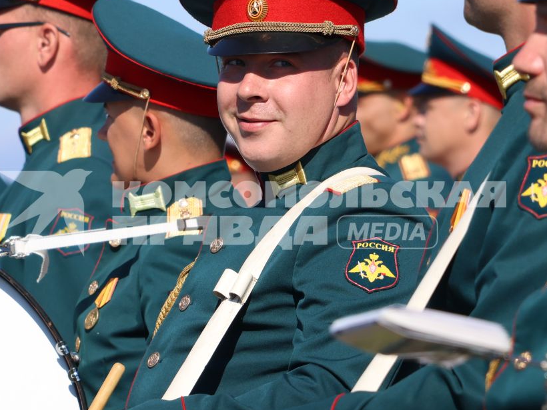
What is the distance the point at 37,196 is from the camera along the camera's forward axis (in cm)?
711

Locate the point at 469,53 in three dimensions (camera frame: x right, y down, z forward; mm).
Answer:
(1482, -1148, 11422)

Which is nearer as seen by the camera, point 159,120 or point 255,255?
point 255,255

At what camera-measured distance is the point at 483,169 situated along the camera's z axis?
4.01 metres

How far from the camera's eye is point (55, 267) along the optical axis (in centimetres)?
654

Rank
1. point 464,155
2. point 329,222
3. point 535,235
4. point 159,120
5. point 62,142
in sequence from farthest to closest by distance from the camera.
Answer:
point 464,155 > point 62,142 > point 159,120 > point 329,222 > point 535,235

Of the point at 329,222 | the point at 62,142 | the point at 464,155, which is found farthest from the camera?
the point at 464,155

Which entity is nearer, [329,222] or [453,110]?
[329,222]

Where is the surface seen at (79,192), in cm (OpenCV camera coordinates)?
(-89, -6, 691)

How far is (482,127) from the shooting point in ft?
37.3

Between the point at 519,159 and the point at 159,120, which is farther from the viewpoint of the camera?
the point at 159,120

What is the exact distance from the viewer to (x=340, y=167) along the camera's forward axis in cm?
495

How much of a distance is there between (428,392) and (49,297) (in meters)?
3.23

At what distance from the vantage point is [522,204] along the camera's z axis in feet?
11.8

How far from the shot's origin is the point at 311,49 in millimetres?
5021

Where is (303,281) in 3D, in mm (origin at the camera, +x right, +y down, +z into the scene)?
(86, 224, 4403)

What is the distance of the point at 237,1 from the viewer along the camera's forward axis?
202 inches

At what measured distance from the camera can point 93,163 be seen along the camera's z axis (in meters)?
7.08

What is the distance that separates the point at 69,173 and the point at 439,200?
2822mm

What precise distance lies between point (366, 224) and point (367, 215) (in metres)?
0.03

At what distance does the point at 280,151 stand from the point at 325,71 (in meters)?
0.32

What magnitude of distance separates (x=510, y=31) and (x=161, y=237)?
181 centimetres

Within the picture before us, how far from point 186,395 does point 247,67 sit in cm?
127
